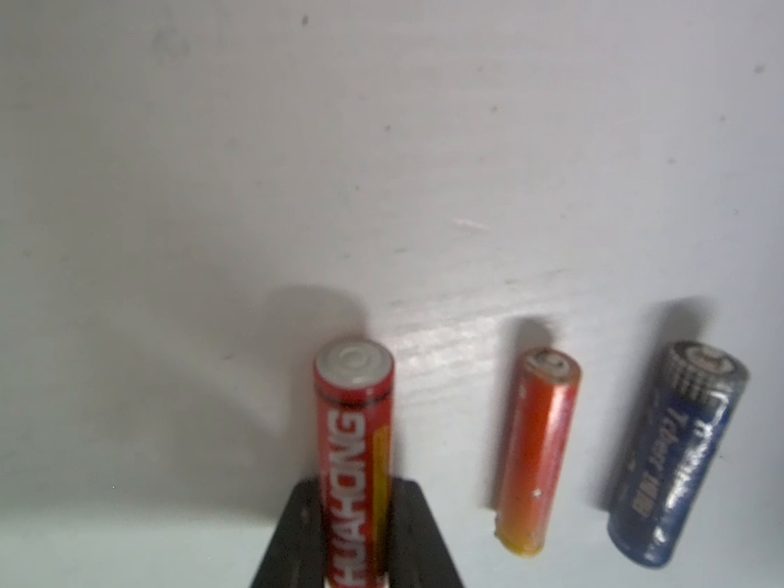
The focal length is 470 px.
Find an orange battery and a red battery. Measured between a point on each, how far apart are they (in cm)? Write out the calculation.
Orange battery: pixel (535, 447), depth ≈ 9.0 cm
Red battery: pixel (353, 454), depth ≈ 7.7 cm
Offset in the image plane ≈ 3.5 cm
Depth offset = 9.0 − 7.7 = 1.3 cm
Straight-line distance = √(offset in the image plane² + depth offset²) = √(3.5² + 1.3²) = 3.7 cm
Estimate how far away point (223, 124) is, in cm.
6.6
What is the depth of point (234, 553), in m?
0.097
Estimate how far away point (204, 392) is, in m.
0.082
